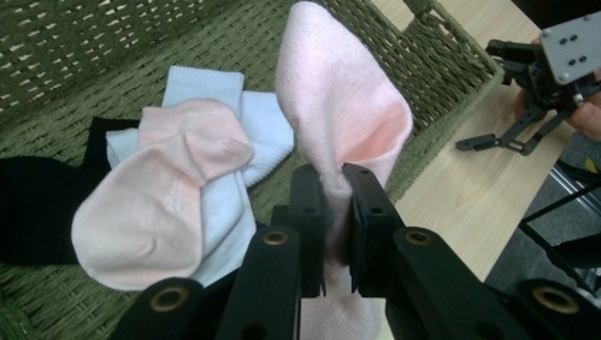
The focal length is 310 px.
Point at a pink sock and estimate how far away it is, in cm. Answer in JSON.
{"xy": [136, 221], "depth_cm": 20.0}
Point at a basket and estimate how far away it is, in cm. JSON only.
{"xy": [91, 53], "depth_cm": 25.8}
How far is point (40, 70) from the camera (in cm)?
23.8
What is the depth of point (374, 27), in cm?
30.5
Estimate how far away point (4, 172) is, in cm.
22.2
